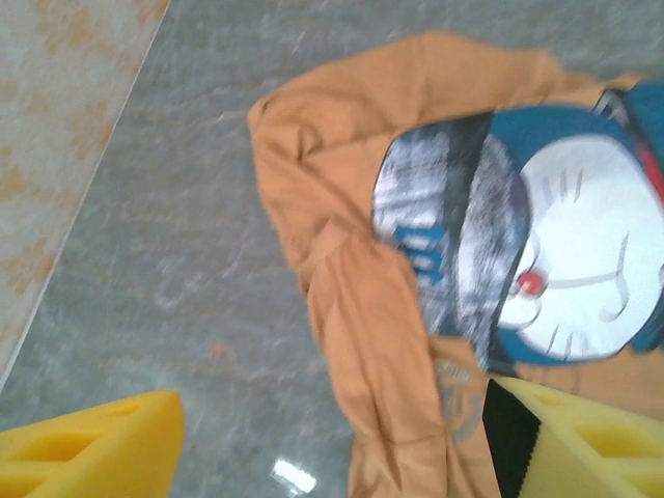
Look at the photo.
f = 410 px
How far is the surface at <329, 307> to the surface at <404, 448> in mm?
95 mm
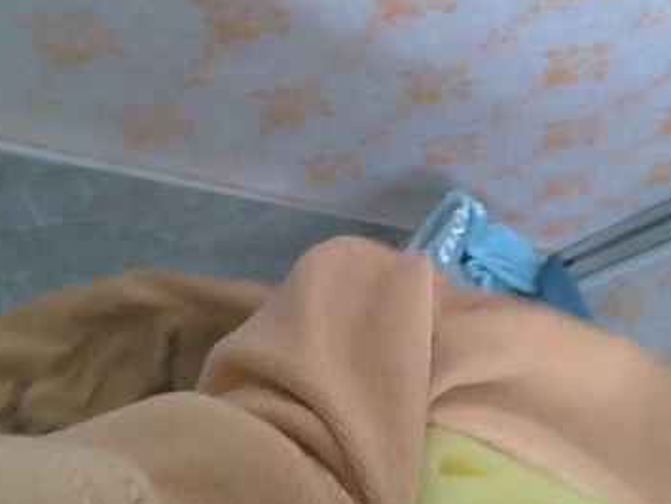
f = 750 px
How far is the surface at <199, 114> to the surface at <660, 241> in mm?
477 mm
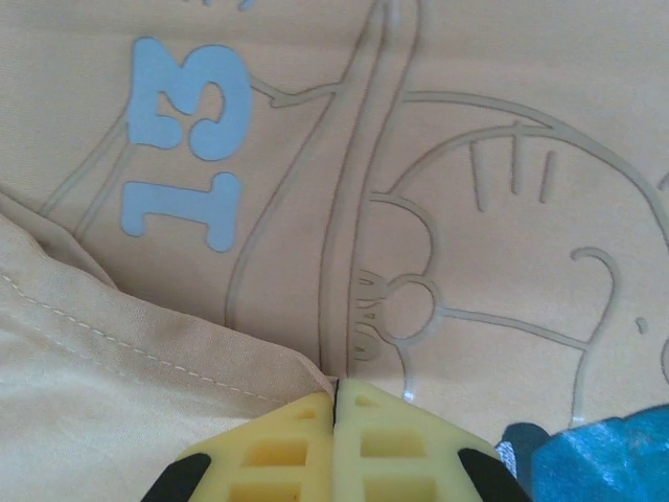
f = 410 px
How far is the surface at <438, 259> to the surface at <604, 255> in mm?
38 mm
